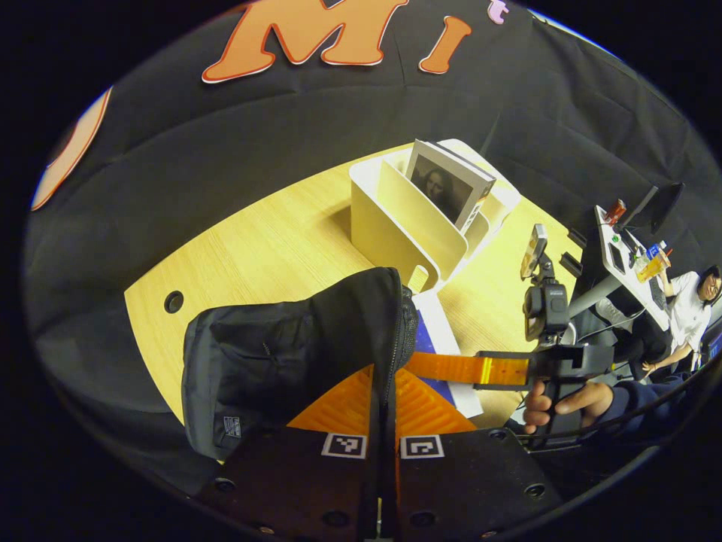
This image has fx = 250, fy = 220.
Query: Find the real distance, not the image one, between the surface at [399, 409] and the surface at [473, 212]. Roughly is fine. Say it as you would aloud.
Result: Three hundred eighty-two millimetres
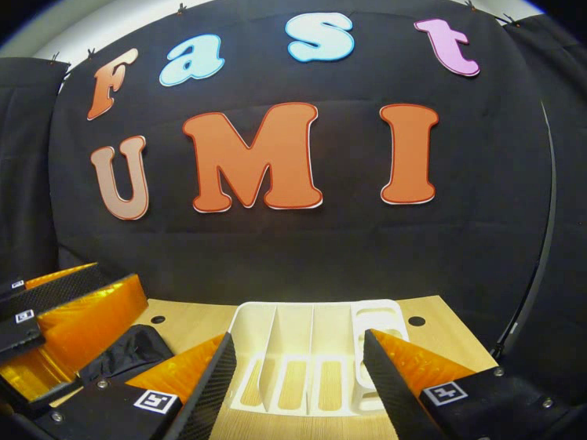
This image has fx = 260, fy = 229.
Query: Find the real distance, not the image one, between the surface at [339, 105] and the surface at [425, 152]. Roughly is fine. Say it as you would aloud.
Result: Two hundred fifty-seven millimetres
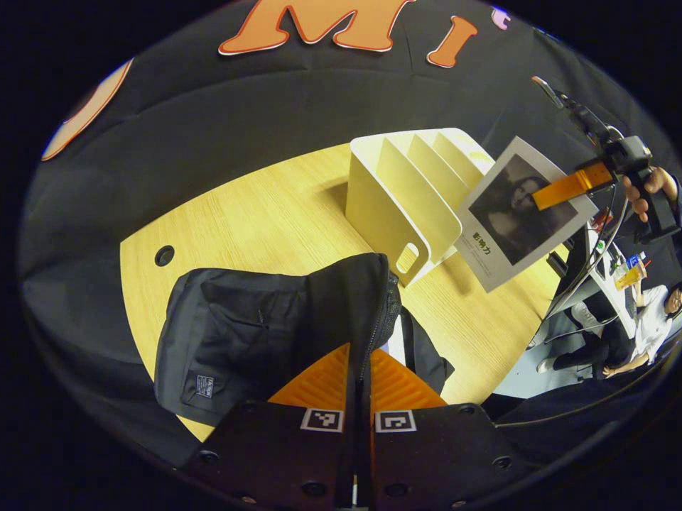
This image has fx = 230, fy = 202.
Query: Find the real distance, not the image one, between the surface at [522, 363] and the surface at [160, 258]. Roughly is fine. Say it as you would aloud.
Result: One thousand eight hundred thirty-six millimetres
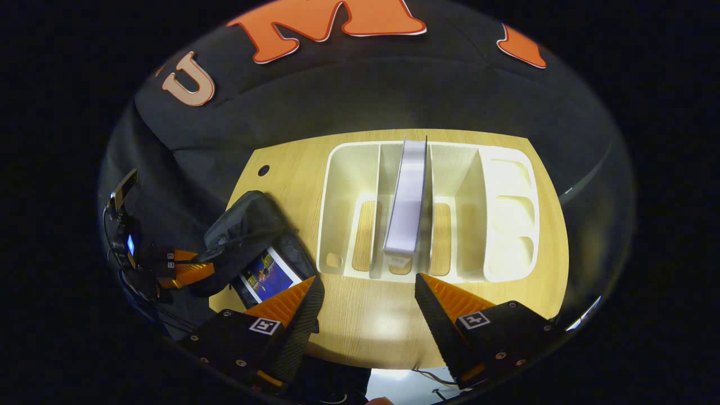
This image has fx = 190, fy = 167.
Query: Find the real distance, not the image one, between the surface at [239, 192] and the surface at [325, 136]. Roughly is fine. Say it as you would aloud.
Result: Four hundred nine millimetres
